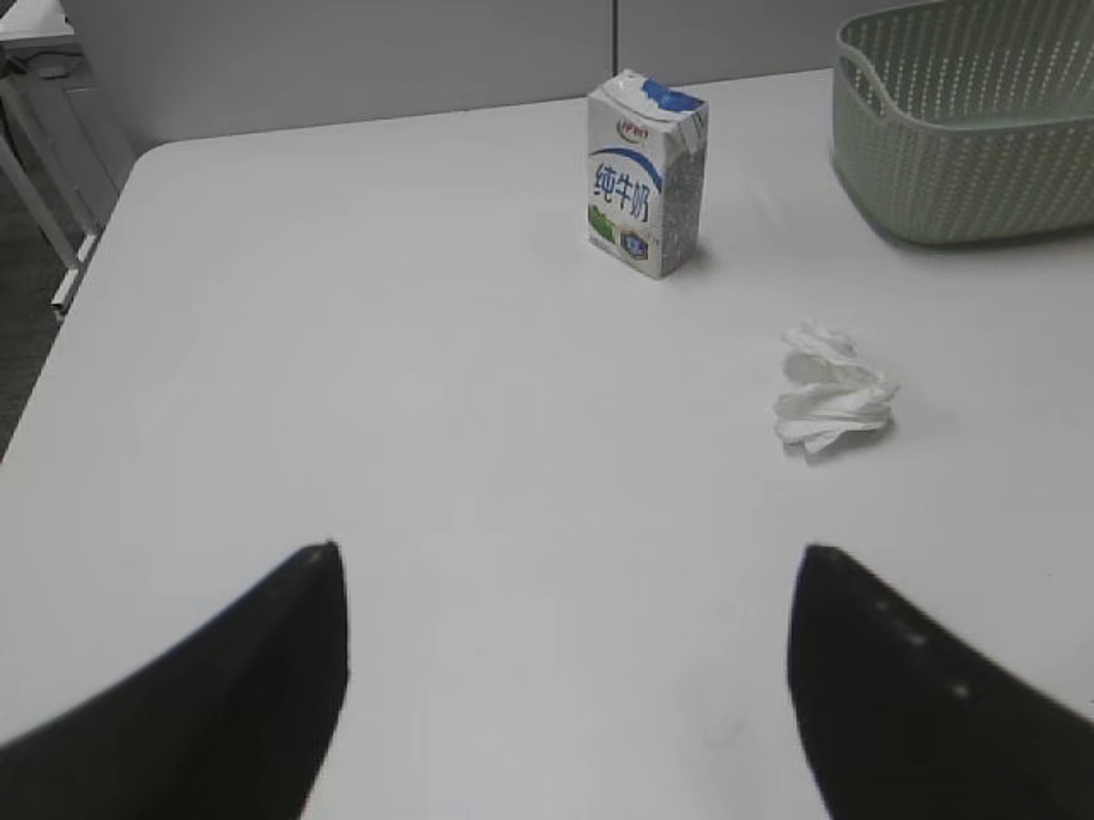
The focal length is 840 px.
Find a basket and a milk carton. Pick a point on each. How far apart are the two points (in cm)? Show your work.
Basket: at (963, 103), depth ≈ 61.2 cm
Milk carton: at (646, 128), depth ≈ 44.9 cm
Difference in the image plane ≈ 25.6 cm
Depth difference = 61.2 - 44.9 = 16.3 cm
Distance = sqrt(difference in the image plane^2 + depth difference^2) = sqrt(25.6^2 + 16.3^2) = 30.3 cm
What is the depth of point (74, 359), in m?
0.505
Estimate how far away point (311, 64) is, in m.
0.641
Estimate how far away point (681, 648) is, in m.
0.349
